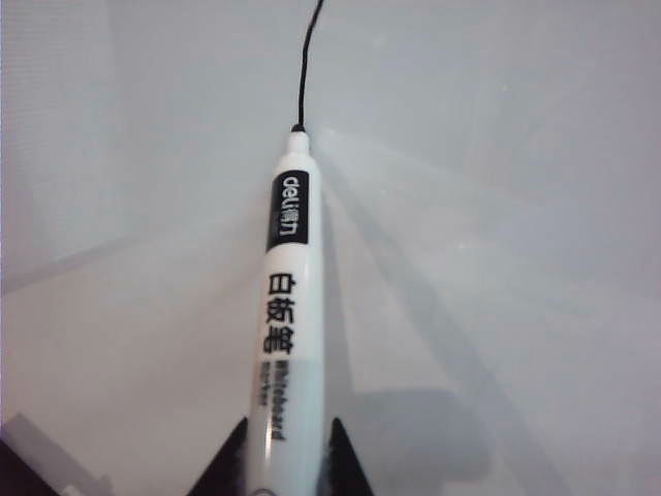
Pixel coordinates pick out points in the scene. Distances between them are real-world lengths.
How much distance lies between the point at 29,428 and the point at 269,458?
505 mm

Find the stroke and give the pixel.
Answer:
(305,62)

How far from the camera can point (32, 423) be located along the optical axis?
1.510 ft

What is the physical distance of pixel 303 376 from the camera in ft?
0.320

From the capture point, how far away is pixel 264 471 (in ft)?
0.266

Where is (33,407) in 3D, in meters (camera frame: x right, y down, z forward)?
(-0.291, 0.155, 0.452)

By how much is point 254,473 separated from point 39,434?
486 mm

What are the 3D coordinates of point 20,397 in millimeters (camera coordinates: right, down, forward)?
(-312, 149, 464)

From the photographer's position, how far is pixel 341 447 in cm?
8.6

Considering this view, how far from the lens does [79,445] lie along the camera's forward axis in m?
0.413

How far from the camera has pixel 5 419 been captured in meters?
0.500

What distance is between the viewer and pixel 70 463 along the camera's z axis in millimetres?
430

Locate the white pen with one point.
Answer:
(290, 311)

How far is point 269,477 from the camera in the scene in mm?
80
